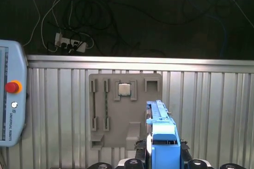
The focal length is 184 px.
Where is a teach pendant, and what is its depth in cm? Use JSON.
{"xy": [9, 97], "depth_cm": 49.1}
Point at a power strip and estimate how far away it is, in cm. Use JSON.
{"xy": [70, 42], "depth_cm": 131.4}
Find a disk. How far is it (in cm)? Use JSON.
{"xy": [162, 136], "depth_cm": 13.5}
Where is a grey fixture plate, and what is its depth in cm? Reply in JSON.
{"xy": [125, 111], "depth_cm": 52.7}
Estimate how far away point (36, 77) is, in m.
0.523
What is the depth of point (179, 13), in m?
1.324
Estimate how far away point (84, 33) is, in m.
1.333
